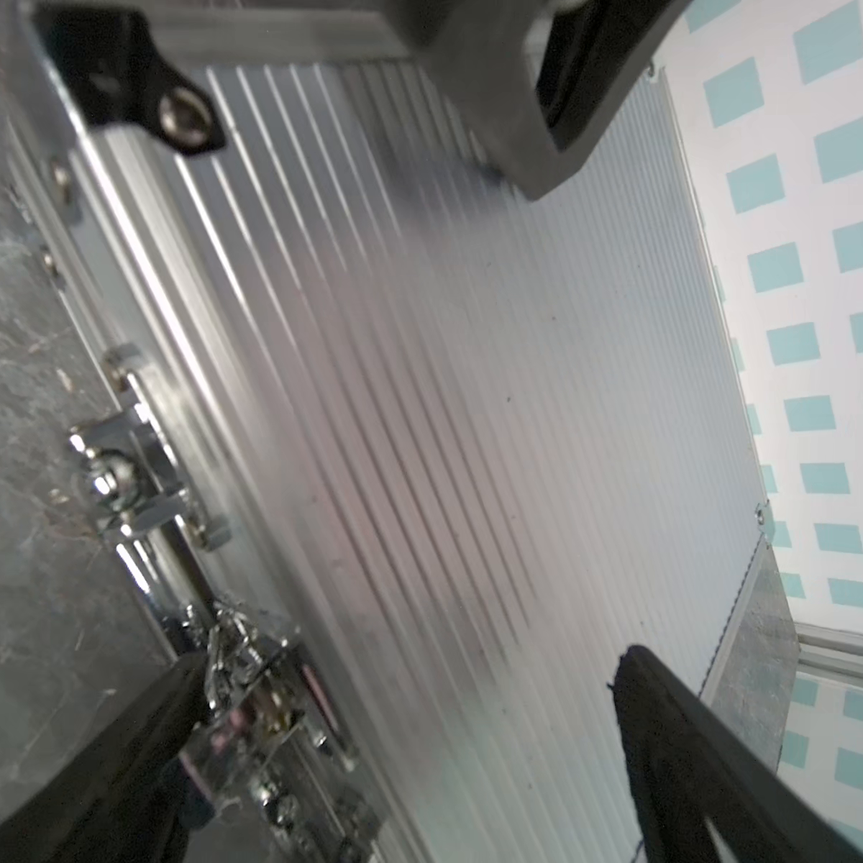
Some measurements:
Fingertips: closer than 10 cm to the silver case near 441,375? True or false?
true
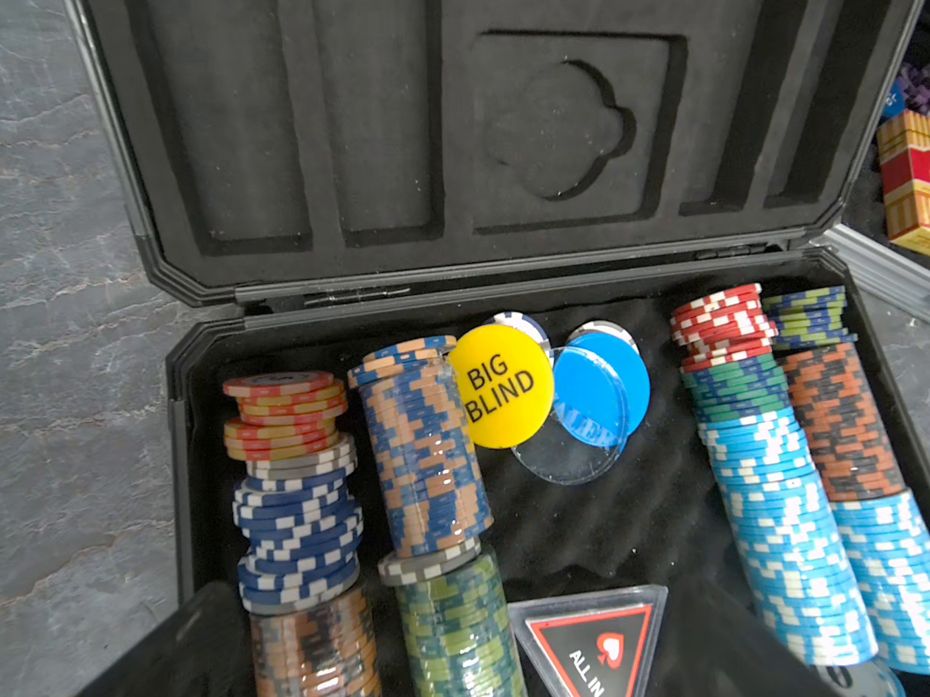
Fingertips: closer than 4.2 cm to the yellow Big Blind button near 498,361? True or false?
false
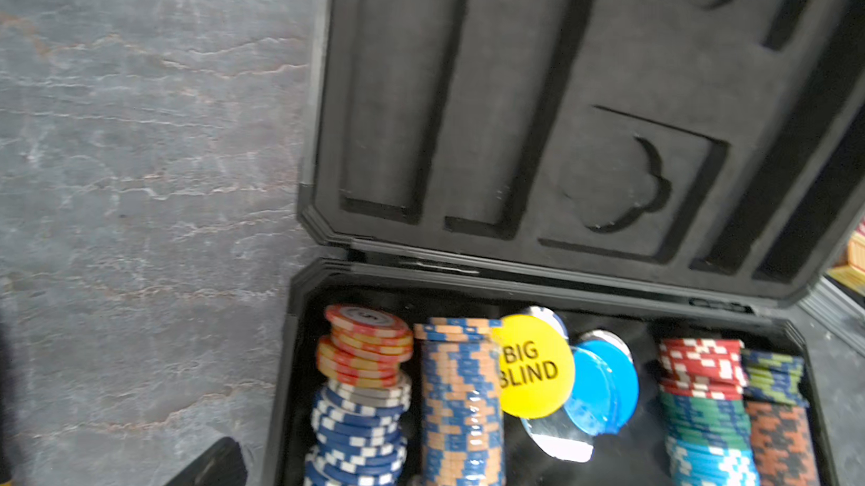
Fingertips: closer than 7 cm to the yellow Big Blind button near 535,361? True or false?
false
